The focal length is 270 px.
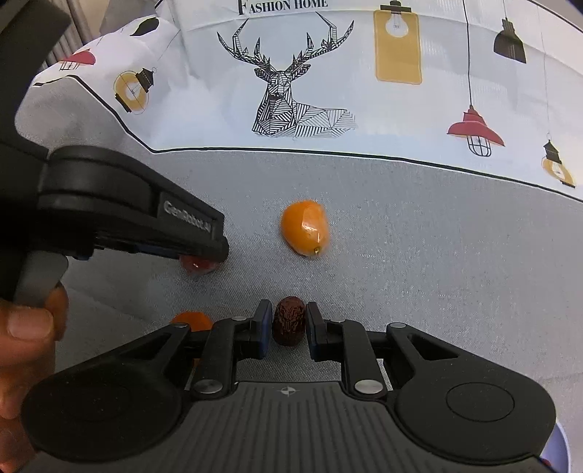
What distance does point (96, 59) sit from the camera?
0.23 m

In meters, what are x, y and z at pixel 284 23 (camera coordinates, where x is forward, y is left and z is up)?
(0.282, 0.008, 0.301)

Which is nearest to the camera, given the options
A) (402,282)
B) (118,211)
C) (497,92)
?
(118,211)

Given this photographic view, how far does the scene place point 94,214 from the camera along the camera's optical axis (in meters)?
0.06

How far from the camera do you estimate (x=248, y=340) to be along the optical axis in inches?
3.86

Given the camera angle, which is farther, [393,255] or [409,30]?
[409,30]

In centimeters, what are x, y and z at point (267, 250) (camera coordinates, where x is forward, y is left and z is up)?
(21.0, 1.7, -0.6)

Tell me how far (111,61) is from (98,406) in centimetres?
39.6

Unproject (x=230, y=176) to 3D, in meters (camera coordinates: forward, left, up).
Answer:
(0.266, 0.060, 0.068)

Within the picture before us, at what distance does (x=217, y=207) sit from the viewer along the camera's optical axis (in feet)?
0.80

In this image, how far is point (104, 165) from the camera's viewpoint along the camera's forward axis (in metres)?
0.06

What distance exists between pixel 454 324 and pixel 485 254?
0.07 metres

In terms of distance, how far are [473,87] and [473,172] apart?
13.3 cm

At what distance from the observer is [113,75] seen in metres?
0.24

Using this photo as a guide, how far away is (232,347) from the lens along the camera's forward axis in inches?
3.21

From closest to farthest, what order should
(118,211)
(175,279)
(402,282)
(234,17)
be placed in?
(118,211) → (402,282) → (175,279) → (234,17)

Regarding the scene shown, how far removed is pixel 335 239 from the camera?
0.684 ft

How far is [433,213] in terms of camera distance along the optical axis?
0.21 m

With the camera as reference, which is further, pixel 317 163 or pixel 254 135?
pixel 254 135

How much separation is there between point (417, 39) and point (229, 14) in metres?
0.26

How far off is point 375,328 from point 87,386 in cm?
16.0

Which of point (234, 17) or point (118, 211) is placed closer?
point (118, 211)

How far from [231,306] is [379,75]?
0.31m
